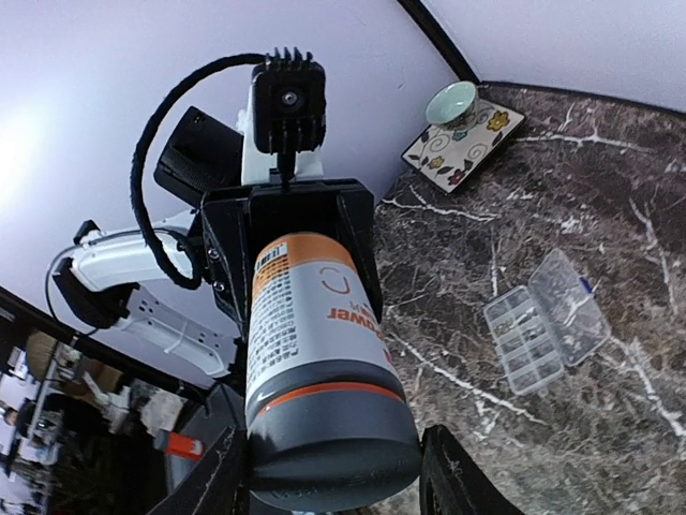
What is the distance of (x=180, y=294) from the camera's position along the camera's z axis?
74.8 cm

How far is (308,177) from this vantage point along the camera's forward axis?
223mm

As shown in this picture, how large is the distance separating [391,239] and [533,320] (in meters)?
0.325

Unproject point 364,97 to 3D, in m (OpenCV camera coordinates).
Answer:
(0.067, -0.336, 0.716)

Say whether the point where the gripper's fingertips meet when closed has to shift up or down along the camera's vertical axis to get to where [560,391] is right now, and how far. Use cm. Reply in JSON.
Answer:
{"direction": "down", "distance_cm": 9.3}

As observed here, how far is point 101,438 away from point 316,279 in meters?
3.869

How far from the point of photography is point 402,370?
1.658 feet

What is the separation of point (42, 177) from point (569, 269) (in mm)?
866

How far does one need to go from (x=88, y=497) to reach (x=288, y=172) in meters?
3.827

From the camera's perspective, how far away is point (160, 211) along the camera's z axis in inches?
25.79

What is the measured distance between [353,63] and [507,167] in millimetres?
372

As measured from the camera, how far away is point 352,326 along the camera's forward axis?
11.4cm

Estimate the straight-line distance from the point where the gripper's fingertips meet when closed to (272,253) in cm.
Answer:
8.7

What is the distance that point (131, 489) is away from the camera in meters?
2.507

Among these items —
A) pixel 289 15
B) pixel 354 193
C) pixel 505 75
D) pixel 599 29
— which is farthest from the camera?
pixel 505 75

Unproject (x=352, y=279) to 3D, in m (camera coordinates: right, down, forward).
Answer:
(0.008, 0.008, 0.144)

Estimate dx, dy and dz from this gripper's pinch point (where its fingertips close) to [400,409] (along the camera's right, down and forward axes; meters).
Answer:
(0.018, -0.011, 0.001)

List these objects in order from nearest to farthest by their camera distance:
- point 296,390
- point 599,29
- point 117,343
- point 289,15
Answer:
point 296,390, point 599,29, point 289,15, point 117,343

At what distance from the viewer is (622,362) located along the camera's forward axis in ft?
0.963

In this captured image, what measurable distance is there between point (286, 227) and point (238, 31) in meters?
0.559

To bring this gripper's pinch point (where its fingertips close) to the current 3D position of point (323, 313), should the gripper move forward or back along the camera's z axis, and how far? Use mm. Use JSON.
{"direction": "forward", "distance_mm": 23}

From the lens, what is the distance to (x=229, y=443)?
0.268ft

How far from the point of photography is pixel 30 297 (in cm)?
59.5

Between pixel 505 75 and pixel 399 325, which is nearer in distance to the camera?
pixel 399 325

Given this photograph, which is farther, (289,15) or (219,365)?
(289,15)

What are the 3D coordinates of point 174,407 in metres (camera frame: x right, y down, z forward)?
(-0.444, 0.416, 0.907)

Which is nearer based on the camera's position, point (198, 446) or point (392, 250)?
point (392, 250)
